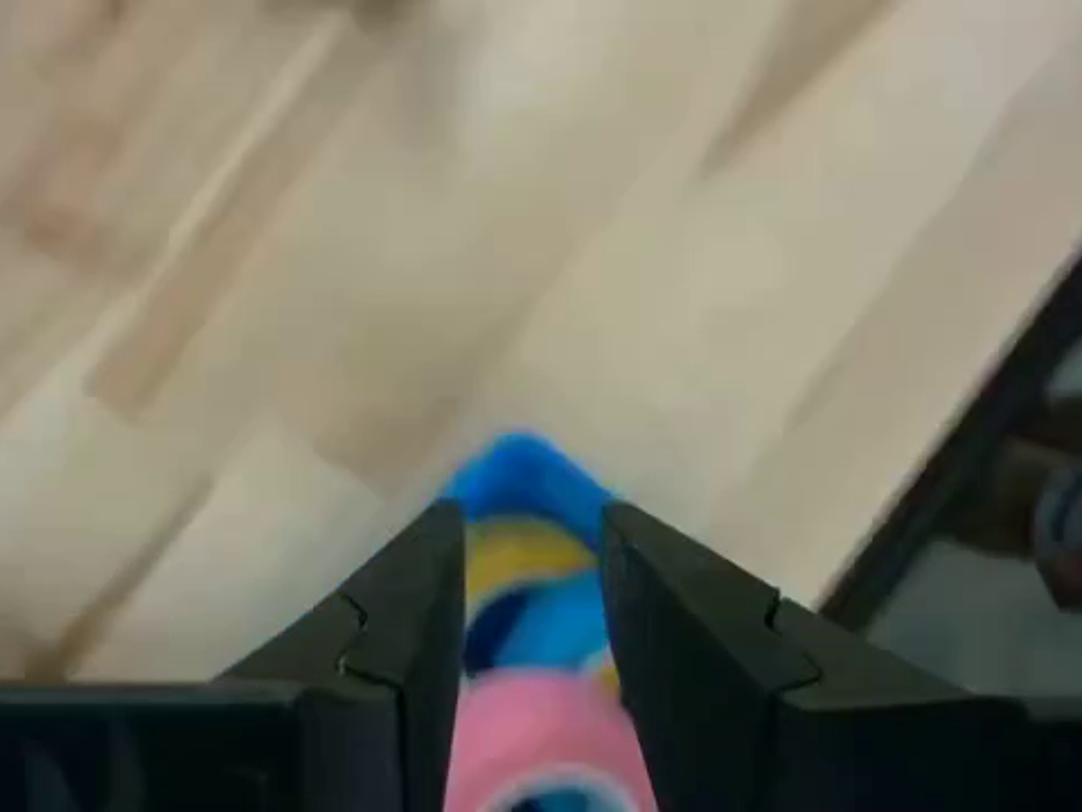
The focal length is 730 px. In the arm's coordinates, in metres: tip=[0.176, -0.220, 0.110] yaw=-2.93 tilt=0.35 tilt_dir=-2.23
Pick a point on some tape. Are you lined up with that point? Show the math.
Tape: at (524, 592)
Going straight down, the gripper lands at: (395, 432)
Gap right in the picture ~ 0.029 m
Gap up in the picture ~ -0.040 m
Picture right, in the arm's axes = (cos(yaw), sin(yaw)) = (cos(-2.93), sin(-2.93)) = (-0.978, -0.210)
Picture up, in the arm's axes = (-sin(yaw), cos(yaw)) = (0.210, -0.978)
Move = gap right * picture right + gap up * picture up = 0.029 * (-0.978, -0.210) + (-0.040) * (0.210, -0.978) = (-0.037, 0.033) m
Target = tip + move = (0.176, -0.220) + (-0.037, 0.033) = (0.139, -0.187) m
Distance to move = sqrt((-0.037)**2 + 0.033**2) = 0.050 m
Lined up (within 0.02 m)? 0.050 >= 0.02, so no
